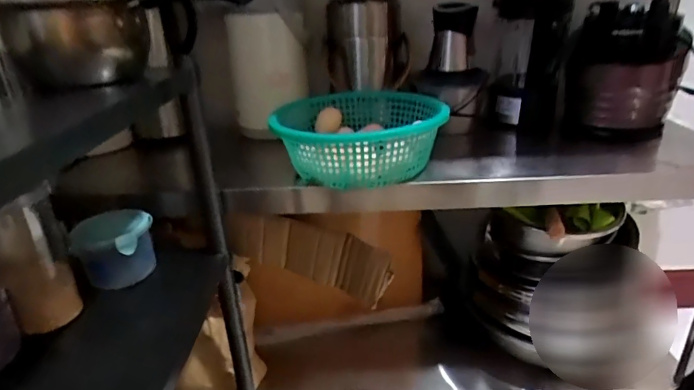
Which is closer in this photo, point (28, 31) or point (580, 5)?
point (28, 31)

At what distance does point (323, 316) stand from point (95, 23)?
2.411 feet

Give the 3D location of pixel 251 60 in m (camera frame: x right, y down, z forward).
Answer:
(-0.186, -0.262, 0.886)

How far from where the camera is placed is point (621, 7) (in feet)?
2.855

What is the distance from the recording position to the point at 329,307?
3.315 ft

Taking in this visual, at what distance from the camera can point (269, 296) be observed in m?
0.974

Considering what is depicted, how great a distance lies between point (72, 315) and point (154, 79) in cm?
32.7

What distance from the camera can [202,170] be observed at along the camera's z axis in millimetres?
705

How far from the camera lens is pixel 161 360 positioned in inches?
28.38

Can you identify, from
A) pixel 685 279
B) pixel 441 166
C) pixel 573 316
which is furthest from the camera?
pixel 685 279

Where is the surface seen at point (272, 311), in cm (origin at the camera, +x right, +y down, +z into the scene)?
(-16.4, 25.6, 99.8)

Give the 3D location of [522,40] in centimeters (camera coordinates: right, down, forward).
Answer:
(35.9, -31.6, 92.9)

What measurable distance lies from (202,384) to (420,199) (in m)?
0.533

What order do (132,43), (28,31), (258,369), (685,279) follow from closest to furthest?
(28,31) → (132,43) → (258,369) → (685,279)

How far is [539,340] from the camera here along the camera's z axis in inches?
34.13

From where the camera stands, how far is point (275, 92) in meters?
0.917

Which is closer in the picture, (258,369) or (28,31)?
(28,31)

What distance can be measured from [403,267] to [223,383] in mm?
446

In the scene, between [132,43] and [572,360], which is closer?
[132,43]

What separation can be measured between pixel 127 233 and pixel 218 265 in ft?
0.502

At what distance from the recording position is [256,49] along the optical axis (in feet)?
2.837

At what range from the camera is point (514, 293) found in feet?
2.928

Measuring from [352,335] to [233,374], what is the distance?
0.296m
